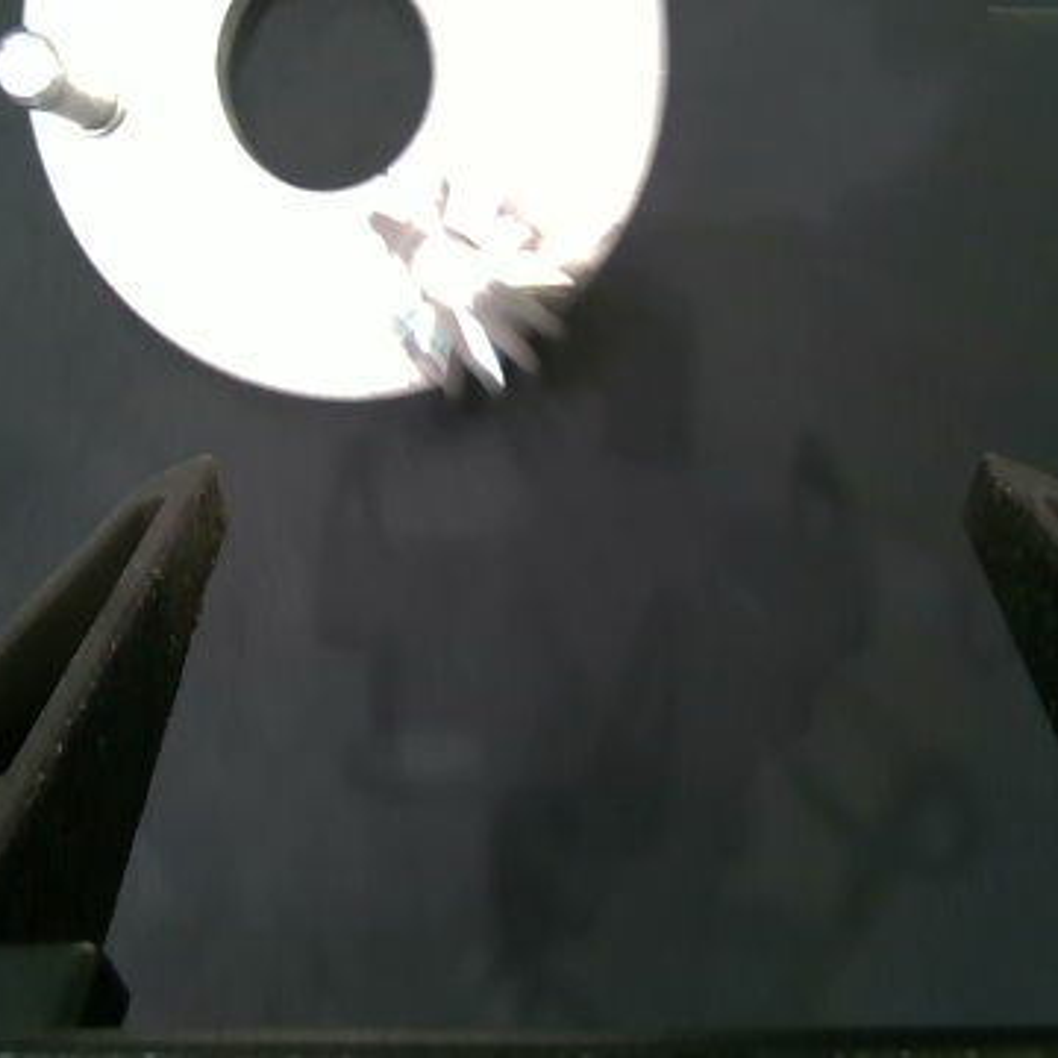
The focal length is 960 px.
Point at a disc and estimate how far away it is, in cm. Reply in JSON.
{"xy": [216, 295], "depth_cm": 21.1}
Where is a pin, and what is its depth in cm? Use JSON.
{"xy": [60, 80], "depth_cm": 17.9}
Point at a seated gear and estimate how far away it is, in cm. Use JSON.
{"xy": [480, 280], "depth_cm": 18.6}
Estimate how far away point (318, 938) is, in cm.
25.3
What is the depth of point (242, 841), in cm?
24.9
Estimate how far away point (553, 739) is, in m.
0.23
